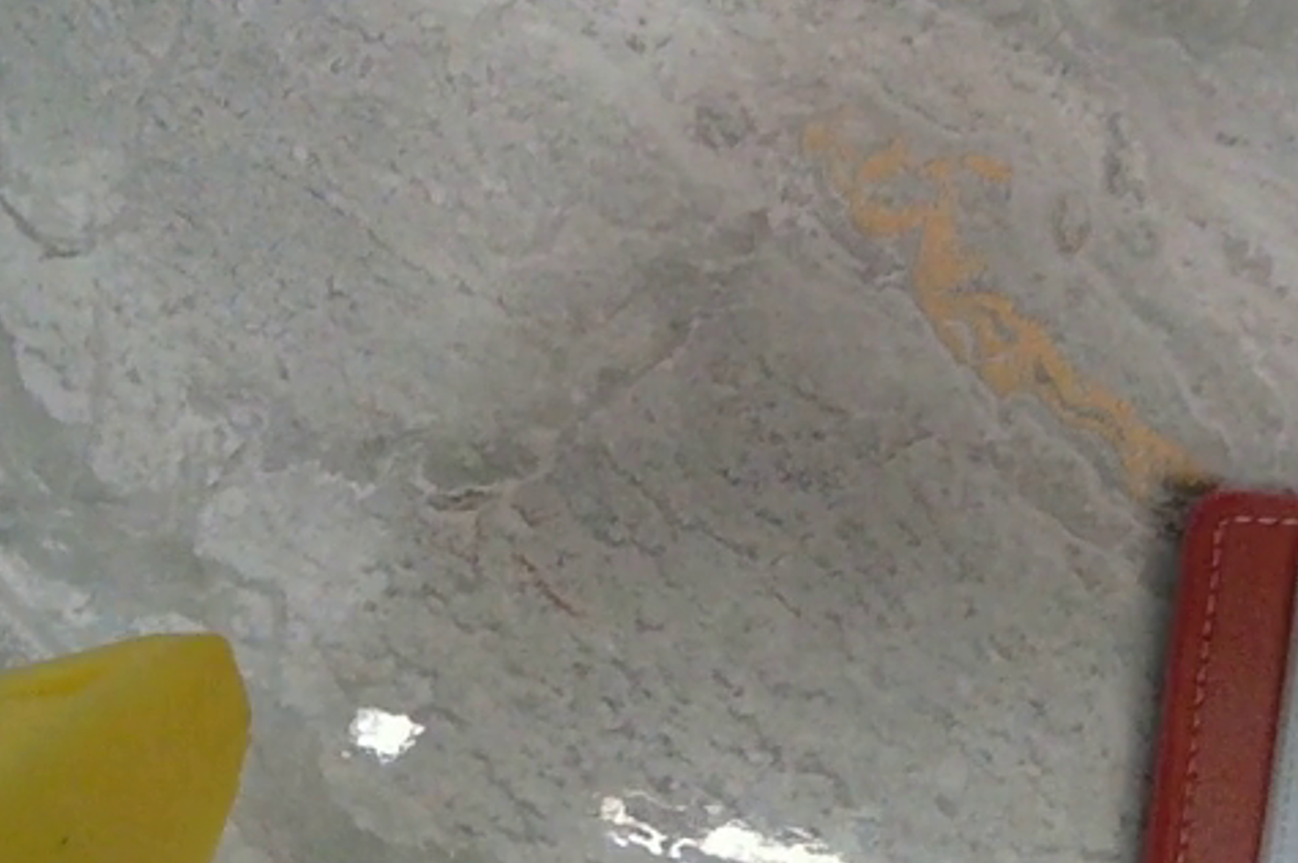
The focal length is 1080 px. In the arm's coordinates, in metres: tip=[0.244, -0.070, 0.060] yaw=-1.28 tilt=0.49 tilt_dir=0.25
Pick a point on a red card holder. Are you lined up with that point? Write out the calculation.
Red card holder: at (1244, 544)
Where the gripper would land: (769, 577)
Offset right in the image ~ 0.062 m
Offset up in the image ~ 0.004 m
Image right, in the arm's axes = (cos(yaw), sin(yaw)) = (cos(-1.28), sin(-1.28)) = (0.287, -0.958)
Image up, in the arm's axes = (-sin(yaw), cos(yaw)) = (0.958, 0.287)
Move = offset right * image right + offset up * image up = 0.062 * (0.287, -0.958) + 0.004 * (0.958, 0.287) = (0.022, -0.058) m
Target = tip + move = (0.244, -0.070) + (0.022, -0.058) = (0.266, -0.128) m
Distance to move = sqrt(0.022**2 + (-0.058)**2) = 0.062 m
Lined up (within 0.02 m)? 0.062 >= 0.02, so no
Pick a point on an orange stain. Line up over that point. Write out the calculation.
Orange stain: at (987, 334)
Where the gripper would land: (769, 577)
Offset right in the image ~ 0.028 m
Offset up in the image ~ 0.032 m
Image right, in the arm's axes = (cos(yaw), sin(yaw)) = (cos(-1.28), sin(-1.28)) = (0.287, -0.958)
Image up, in the arm's axes = (-sin(yaw), cos(yaw)) = (0.958, 0.287)
Move = offset right * image right + offset up * image up = 0.028 * (0.287, -0.958) + 0.032 * (0.958, 0.287) = (0.039, -0.018) m
Target = tip + move = (0.244, -0.070) + (0.039, -0.018) = (0.283, -0.088) m
Distance to move = sqrt(0.039**2 + (-0.018)**2) = 0.043 m
Lined up to begin with (within 0.02 m)? 0.043 >= 0.02, so no
